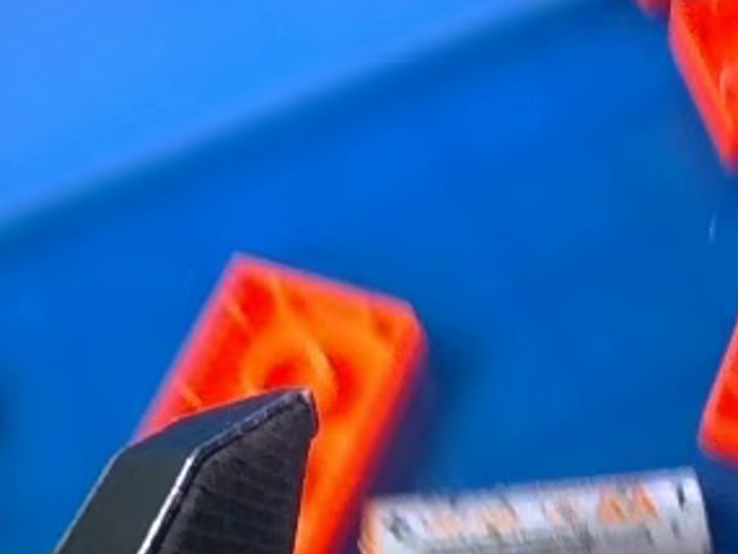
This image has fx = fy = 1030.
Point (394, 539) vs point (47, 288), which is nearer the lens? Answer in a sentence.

Looking at point (394, 539) and point (47, 288), the camera sits closer to point (394, 539).

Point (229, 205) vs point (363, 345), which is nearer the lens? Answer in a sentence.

Looking at point (229, 205) and point (363, 345), the camera sits closer to point (363, 345).

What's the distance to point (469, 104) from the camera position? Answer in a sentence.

Along the camera's viewing axis, point (469, 104) is 18.8 cm out.

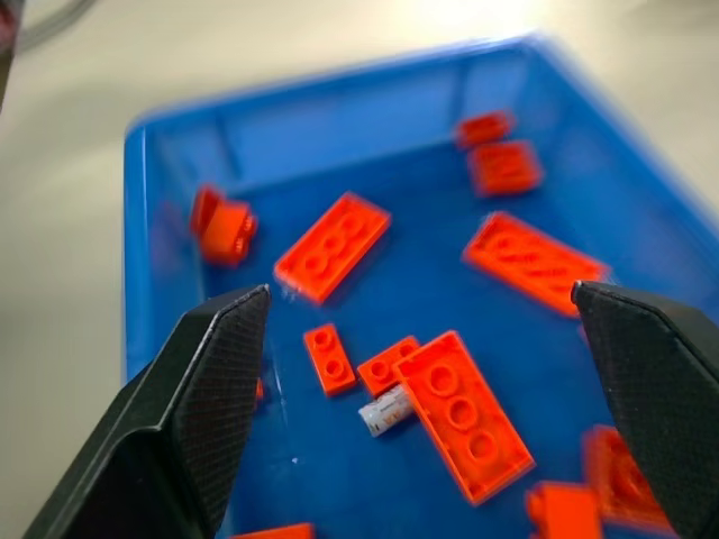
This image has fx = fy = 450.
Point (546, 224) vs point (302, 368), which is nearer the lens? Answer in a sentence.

Looking at point (546, 224) and point (302, 368), the camera sits closer to point (302, 368).

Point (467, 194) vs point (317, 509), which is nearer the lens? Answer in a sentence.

Looking at point (467, 194) and point (317, 509), the camera sits closer to point (317, 509).

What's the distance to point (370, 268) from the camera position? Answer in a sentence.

Along the camera's viewing axis, point (370, 268) is 22.9 cm out.

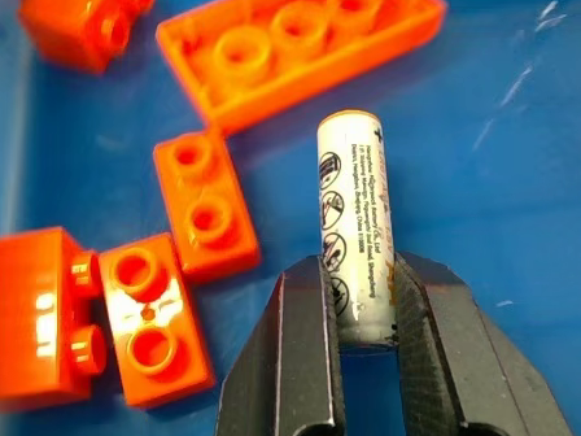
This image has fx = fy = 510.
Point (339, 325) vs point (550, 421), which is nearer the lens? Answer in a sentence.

Looking at point (339, 325) and point (550, 421), the camera sits closer to point (550, 421).

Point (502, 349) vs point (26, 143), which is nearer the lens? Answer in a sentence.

Looking at point (502, 349) and point (26, 143), the camera sits closer to point (502, 349).

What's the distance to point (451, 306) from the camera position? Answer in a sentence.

Along the camera's viewing axis, point (451, 306) is 7.5 cm out.

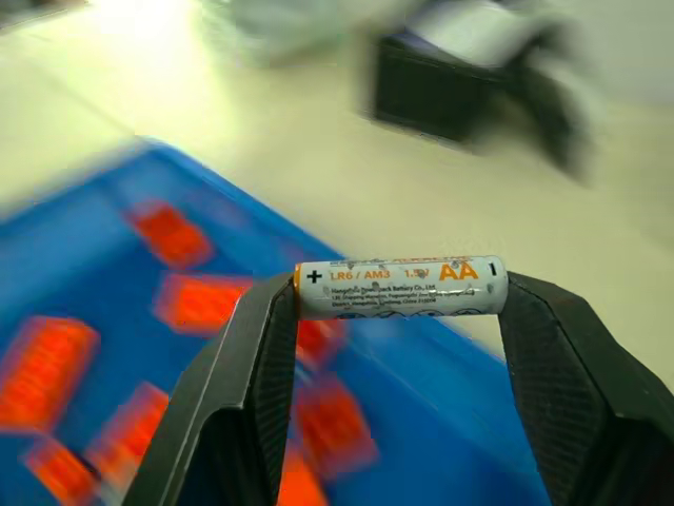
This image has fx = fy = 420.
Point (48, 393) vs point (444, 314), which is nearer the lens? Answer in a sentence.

Looking at point (48, 393) and point (444, 314), the camera sits closer to point (444, 314).

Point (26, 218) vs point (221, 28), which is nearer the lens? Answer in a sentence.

Looking at point (26, 218) and point (221, 28), the camera sits closer to point (26, 218).

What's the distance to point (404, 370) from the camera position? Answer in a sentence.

Along the camera's viewing axis, point (404, 370) is 21.1 cm out.

